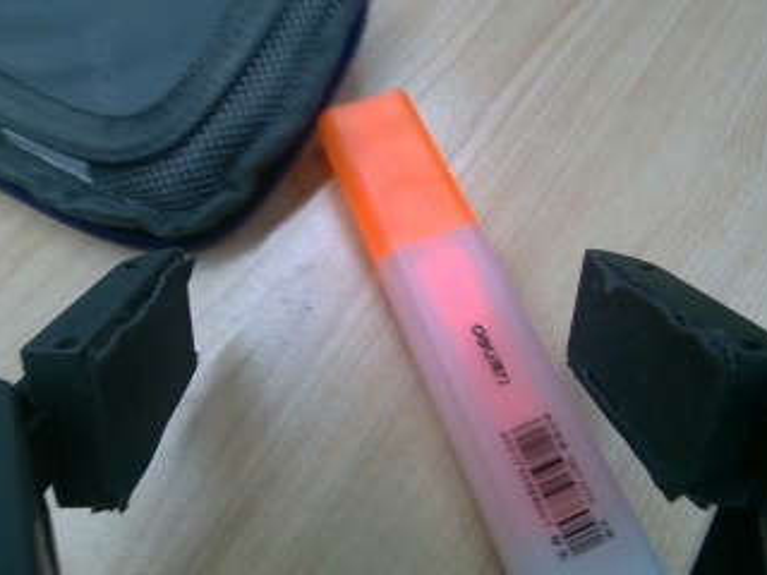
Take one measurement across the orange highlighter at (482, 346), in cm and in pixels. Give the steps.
Actual size ≈ 2.4 cm
Edge pixels: (424, 378), (528, 323)
Apparent size = sqrt((528 - 424)^2 + (378 - 323)^2) = 118 px
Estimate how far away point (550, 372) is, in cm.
10.3
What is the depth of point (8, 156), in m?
0.126
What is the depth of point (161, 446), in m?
0.109
